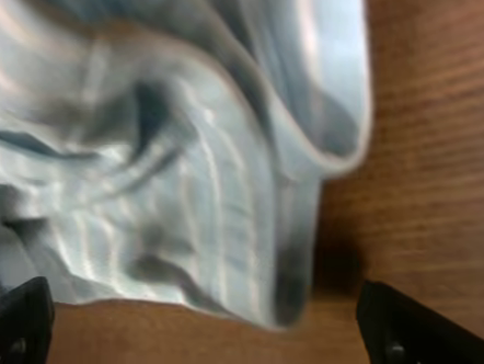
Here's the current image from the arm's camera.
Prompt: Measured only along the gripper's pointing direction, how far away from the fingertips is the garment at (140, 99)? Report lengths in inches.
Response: 0.8 inches

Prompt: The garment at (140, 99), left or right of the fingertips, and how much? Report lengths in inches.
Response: left: 0.8 inches

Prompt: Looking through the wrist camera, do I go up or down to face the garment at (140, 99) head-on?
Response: up

